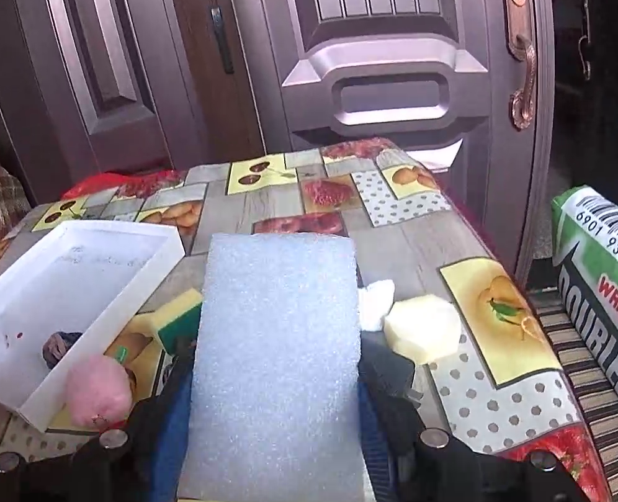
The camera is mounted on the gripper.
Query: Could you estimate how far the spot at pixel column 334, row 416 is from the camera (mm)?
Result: 109
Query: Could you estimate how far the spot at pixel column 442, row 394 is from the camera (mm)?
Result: 283
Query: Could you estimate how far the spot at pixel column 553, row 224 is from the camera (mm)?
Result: 572
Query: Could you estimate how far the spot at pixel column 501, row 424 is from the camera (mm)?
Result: 247
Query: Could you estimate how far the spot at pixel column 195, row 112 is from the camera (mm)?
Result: 875
